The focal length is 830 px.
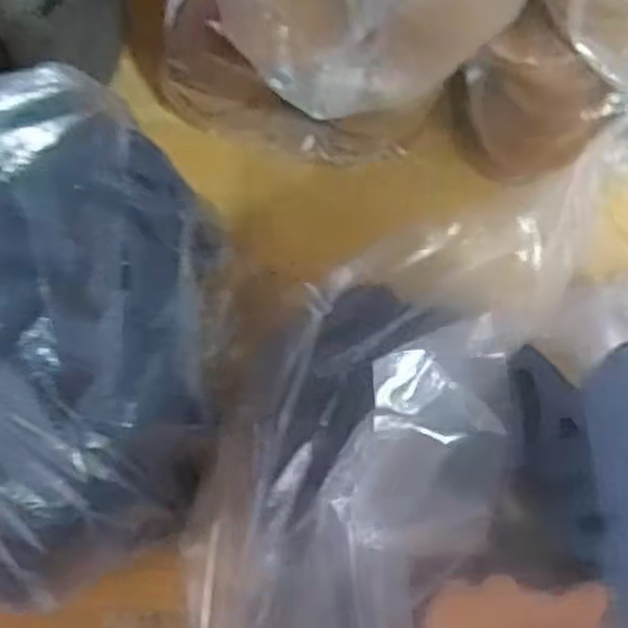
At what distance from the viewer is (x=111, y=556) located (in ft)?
1.423

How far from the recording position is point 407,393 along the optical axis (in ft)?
1.126

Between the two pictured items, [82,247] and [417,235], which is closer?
[82,247]

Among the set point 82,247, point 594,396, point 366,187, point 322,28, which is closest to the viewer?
point 594,396

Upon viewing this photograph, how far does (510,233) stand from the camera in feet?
1.504

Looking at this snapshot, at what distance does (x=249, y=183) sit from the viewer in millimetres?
614

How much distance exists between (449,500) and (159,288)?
195 millimetres

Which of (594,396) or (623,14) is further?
(623,14)

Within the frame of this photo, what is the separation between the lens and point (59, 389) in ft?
1.279

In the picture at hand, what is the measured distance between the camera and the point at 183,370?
46.0cm

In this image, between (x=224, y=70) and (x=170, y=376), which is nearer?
(x=170, y=376)

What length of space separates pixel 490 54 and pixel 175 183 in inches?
7.99

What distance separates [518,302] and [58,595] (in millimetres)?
294

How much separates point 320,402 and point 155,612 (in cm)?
18.1

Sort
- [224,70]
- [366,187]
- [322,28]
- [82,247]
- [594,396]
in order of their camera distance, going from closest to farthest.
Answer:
[594,396]
[82,247]
[322,28]
[224,70]
[366,187]

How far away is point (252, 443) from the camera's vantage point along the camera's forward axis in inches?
17.64

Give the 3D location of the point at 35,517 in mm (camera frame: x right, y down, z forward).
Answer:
(-137, 100, 392)

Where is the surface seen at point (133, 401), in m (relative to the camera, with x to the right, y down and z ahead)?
(-0.096, 0.046, 0.429)

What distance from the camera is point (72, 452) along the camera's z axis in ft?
1.287

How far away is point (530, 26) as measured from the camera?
505 millimetres

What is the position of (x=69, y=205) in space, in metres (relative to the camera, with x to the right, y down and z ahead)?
(-0.124, -0.054, 0.416)

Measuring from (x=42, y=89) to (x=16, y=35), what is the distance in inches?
6.26

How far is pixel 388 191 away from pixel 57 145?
10.63 inches
